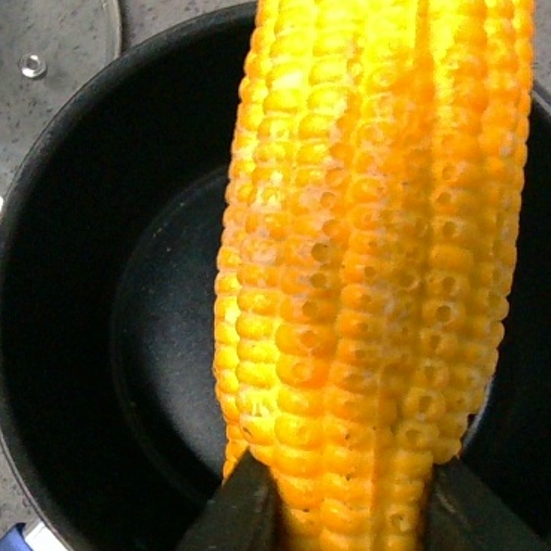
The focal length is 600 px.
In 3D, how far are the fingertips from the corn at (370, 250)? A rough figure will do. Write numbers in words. thirty-seven millimetres
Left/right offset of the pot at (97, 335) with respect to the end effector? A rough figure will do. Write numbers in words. left seventy-four millimetres
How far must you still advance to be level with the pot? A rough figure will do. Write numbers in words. one hundred six millimetres
